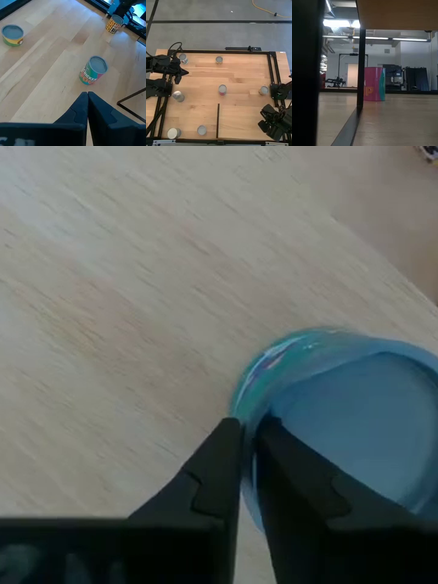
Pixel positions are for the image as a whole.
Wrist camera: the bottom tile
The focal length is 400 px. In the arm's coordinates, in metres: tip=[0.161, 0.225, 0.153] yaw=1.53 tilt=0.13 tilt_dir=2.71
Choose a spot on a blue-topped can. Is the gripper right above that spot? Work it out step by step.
Blue-topped can: pixel (359, 426)
Going straight down, the gripper lands at: (241, 407)
Error right in the picture ~ 0.037 m
Error up in the picture ~ -0.005 m
Picture right, in the arm's axes = (cos(yaw), sin(yaw)) = (cos(1.53), sin(1.53)) = (0.041, 0.999)
Picture up, in the arm's axes = (-sin(yaw), cos(yaw)) = (-0.999, 0.041)
Move = error right * picture right + error up * picture up = 0.037 * (0.041, 0.999) + (-0.005) * (-0.999, 0.041) = (0.007, 0.037) m
Goal = tip + move = (0.161, 0.225) + (0.007, 0.037) = (0.168, 0.262) m
Length of the move = sqrt(0.007**2 + 0.037**2) = 0.038 m
Lined up (within 0.02 m)? 0.038 >= 0.02, so no
